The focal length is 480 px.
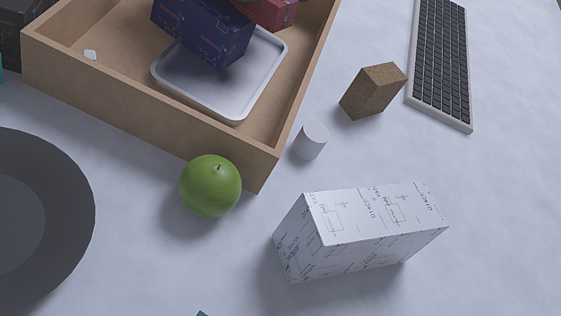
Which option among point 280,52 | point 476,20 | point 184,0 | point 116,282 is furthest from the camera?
point 476,20

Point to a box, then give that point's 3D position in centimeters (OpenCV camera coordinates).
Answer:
(355, 229), at (7.6, 7.2, 47.6)

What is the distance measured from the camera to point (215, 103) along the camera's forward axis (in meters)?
0.63

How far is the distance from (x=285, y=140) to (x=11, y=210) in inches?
11.12

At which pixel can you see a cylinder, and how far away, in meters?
(310, 140), 0.610 meters

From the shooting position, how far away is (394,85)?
27.55 inches

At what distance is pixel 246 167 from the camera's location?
54.2 cm

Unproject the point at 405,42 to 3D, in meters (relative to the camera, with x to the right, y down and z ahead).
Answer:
(0.244, -0.224, 0.928)

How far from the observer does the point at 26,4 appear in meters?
0.50

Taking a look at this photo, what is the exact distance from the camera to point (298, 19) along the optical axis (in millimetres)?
832

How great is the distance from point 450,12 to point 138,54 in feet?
2.39

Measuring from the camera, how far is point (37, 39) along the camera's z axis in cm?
49.3

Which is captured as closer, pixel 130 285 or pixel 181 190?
pixel 130 285

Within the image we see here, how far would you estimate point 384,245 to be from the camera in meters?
0.51

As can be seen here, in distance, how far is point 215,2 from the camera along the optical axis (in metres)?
0.64

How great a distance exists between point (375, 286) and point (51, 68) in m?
0.44

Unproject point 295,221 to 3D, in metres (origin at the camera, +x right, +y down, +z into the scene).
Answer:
(0.016, 0.066, 0.494)

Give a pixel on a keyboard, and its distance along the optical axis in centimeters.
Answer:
[440,64], 89.3 centimeters

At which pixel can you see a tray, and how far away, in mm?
(225, 86), 656 mm

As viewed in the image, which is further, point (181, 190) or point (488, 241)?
point (488, 241)

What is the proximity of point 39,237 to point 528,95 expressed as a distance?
0.94 metres
